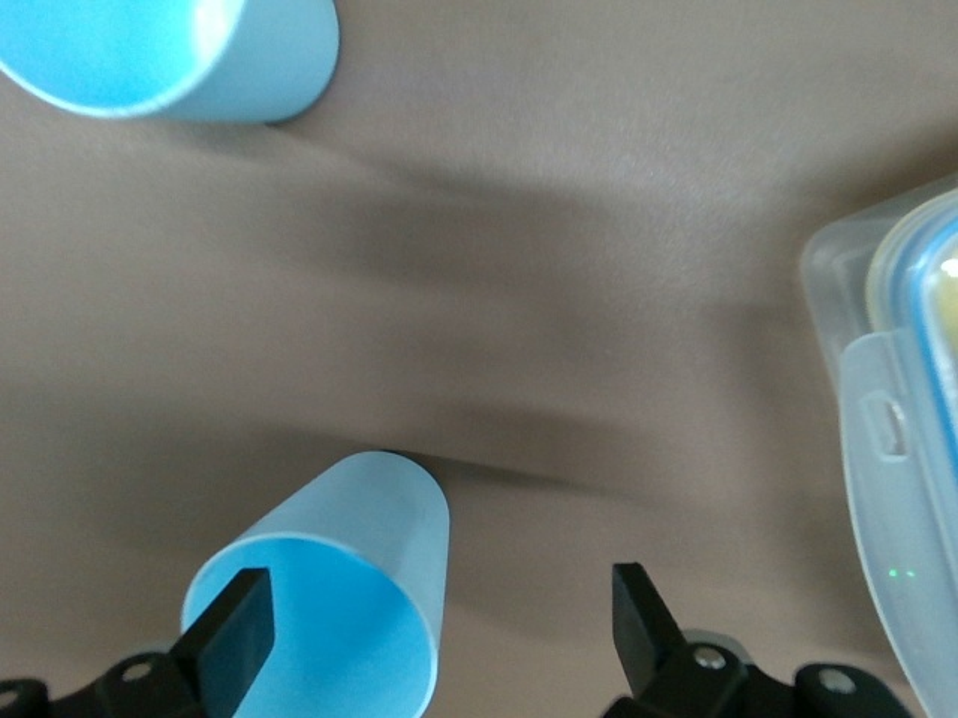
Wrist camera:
Prompt: What's the left-right separation from the fingertips to the paler grey-blue cup at column 214, row 60?
Response: 5.2 centimetres to the left

Prompt: How far above or below the gripper's pointing line does the paler grey-blue cup at column 214, row 60 sit in the in-hand camera?
Response: 13.3 centimetres up

Prompt: Report the depth value at the paler grey-blue cup at column 214, row 60.
Response: roughly 13.5 centimetres

